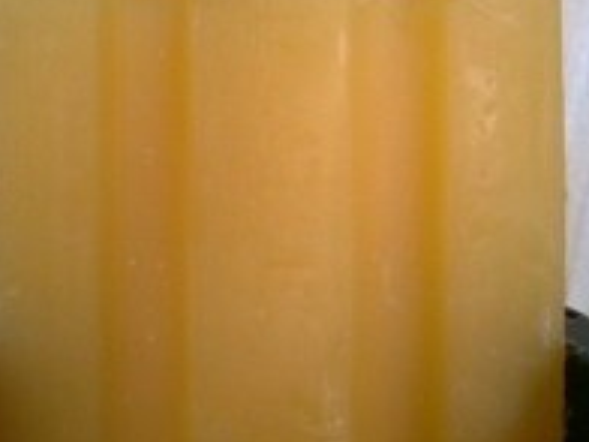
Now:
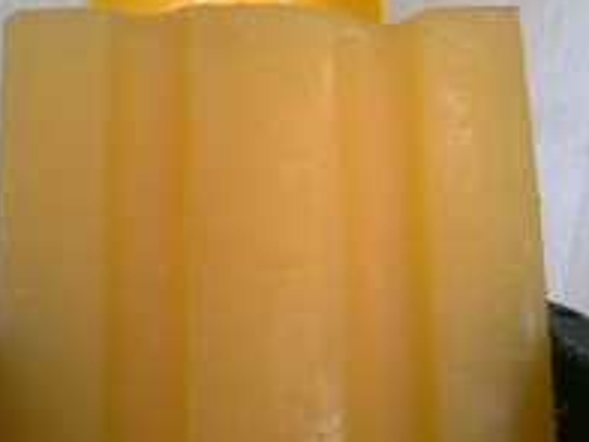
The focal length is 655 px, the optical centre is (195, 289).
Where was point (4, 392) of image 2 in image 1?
moved
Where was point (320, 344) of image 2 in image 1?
moved
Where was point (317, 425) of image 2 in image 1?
moved
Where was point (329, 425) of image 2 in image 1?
moved
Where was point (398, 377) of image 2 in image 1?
moved
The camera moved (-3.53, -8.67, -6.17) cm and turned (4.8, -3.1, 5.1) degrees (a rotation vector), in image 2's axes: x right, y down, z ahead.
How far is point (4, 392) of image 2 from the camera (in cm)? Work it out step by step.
In image 1: it moved, so can't triangulate
Estimated depth ≈ 7.8 cm
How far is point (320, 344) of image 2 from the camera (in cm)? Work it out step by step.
In image 1: it moved, so can't triangulate
Estimated depth ≈ 7.5 cm
